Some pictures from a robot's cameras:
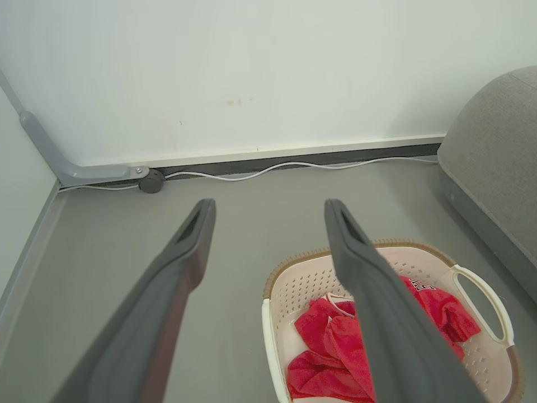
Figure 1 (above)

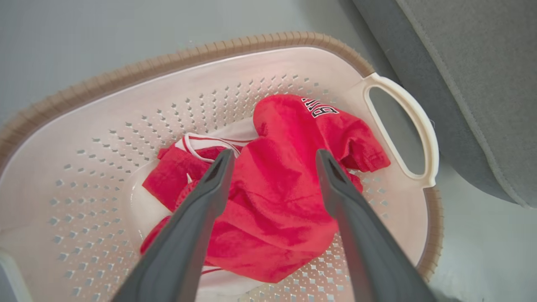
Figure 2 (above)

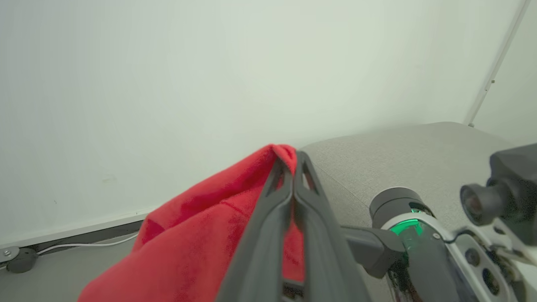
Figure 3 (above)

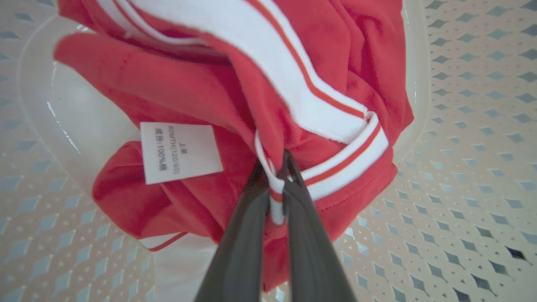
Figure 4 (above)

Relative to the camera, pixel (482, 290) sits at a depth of 9.8 centimetres.
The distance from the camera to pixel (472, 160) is 13.2 centimetres.
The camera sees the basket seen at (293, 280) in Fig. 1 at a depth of 38.6 centimetres.
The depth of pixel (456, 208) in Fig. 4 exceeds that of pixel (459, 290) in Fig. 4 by 2.4 centimetres.
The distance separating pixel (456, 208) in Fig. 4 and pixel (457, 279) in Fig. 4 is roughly 4.3 centimetres.
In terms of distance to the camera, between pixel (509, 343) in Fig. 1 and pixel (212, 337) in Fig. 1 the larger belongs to pixel (212, 337) in Fig. 1.
